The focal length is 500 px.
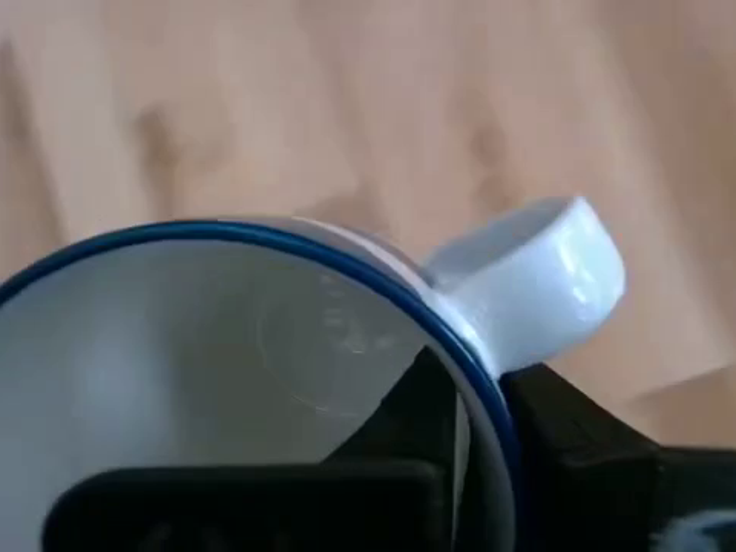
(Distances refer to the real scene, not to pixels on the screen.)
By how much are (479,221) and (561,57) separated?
65 mm

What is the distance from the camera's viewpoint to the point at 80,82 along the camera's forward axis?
0.225 m

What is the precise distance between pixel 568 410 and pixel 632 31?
15.3cm

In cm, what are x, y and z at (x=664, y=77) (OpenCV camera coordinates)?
(10.1, -6.8, 15.9)

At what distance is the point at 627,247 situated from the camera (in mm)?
159

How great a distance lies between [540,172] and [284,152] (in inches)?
3.82

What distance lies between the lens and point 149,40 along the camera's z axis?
217 millimetres

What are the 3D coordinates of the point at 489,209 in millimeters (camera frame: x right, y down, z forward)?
(44, -24, 173)

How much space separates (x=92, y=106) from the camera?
223mm

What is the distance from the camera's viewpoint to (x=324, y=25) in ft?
0.640

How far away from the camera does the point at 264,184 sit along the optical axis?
0.650 feet

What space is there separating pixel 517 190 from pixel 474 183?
0.051 ft

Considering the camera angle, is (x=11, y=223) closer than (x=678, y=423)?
No

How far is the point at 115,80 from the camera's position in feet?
0.723

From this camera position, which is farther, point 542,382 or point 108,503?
point 542,382

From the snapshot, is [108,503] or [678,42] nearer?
[108,503]

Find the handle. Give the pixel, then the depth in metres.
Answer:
(538, 284), 0.090 metres

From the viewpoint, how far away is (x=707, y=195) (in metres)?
0.153
